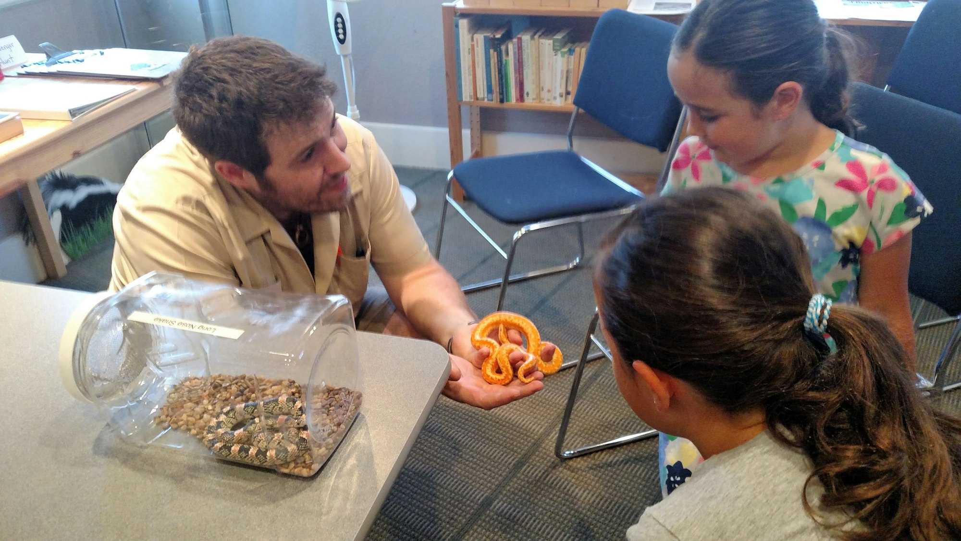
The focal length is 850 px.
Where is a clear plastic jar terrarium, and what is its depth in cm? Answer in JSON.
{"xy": [218, 371], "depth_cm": 95.1}
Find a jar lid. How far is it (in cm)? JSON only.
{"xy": [72, 341], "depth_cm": 90.0}
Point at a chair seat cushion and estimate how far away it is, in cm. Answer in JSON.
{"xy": [540, 187], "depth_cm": 179.8}
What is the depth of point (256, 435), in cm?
89.5
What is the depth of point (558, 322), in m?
1.998
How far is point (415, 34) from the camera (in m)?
2.585
